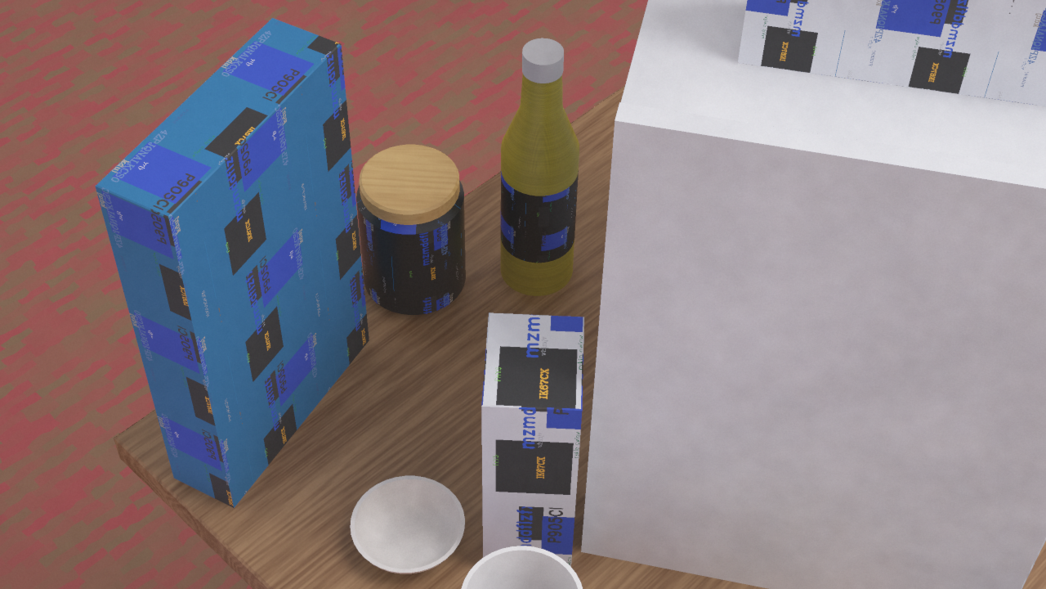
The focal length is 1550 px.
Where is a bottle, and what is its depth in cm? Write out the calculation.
Position in the image: (539, 178)
Edge pixels: (501, 167), (578, 167)
Span in the image = 578 − 501 = 77 px
Real span ≈ 5.8 cm
Distance from the camera = focal length × real span ÷ span in the image = 1550 × 5.8 ÷ 77 = 116.8 cm
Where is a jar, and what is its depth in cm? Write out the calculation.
Position in the image: (412, 229)
Edge pixels: (408, 145), (413, 314)
Span in the image = √((413 − 408)² + (314 − 145)²) = 169 px
Real span ≈ 13.6 cm
Distance from the camera = focal length × real span ÷ span in the image = 1550 × 13.6 ÷ 169 = 124.7 cm
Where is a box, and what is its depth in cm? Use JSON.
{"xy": [243, 256], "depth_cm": 99.4}
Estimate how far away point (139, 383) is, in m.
2.360
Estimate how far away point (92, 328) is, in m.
2.431
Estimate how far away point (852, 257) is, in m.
0.830
